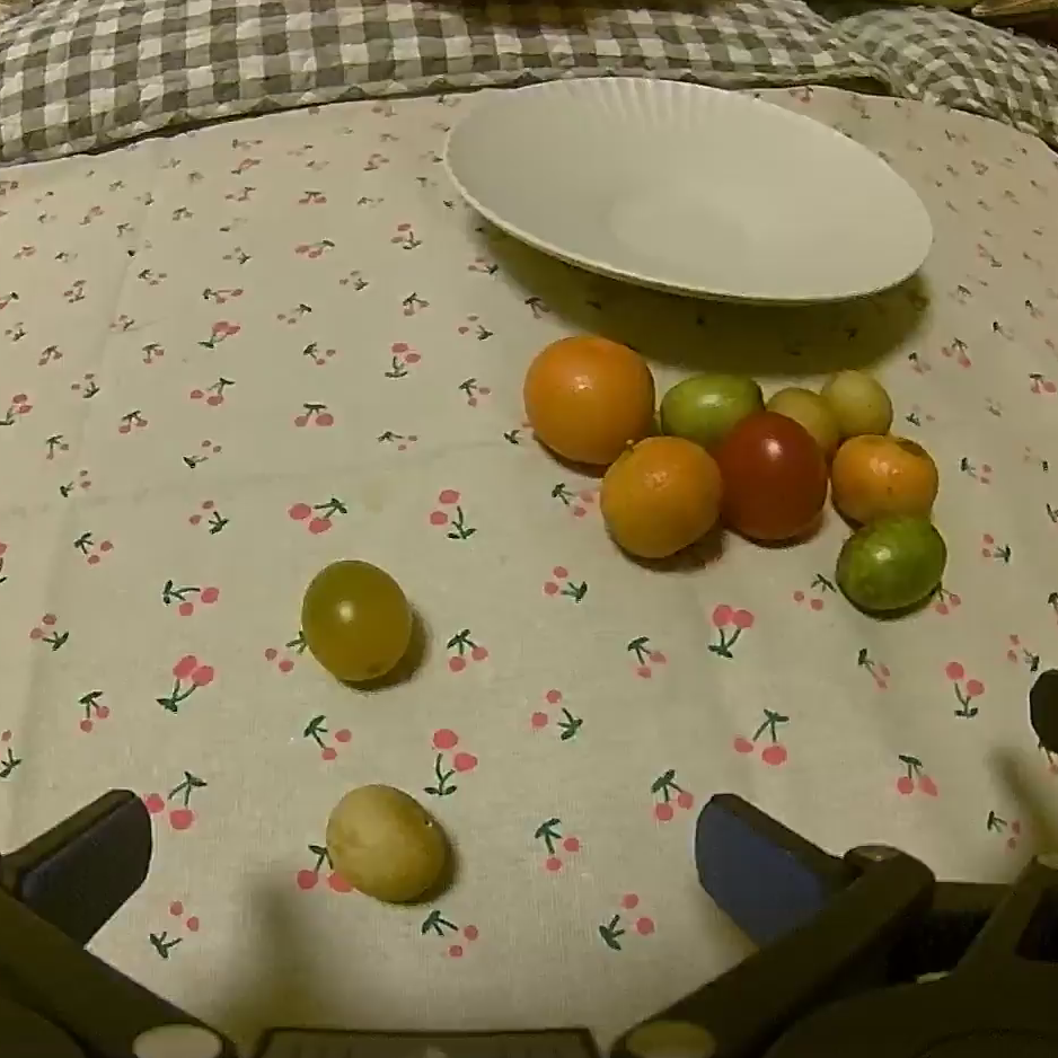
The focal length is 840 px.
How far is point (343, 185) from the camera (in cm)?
37.6
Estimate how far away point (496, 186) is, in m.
0.316
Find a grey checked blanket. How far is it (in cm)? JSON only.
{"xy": [165, 60], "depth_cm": 41.3}
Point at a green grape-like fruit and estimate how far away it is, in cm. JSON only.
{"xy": [356, 620], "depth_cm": 21.2}
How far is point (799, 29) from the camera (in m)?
0.443
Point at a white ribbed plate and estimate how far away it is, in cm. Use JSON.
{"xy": [684, 184], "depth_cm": 35.8}
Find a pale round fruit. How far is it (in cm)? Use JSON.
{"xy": [385, 844], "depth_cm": 17.7}
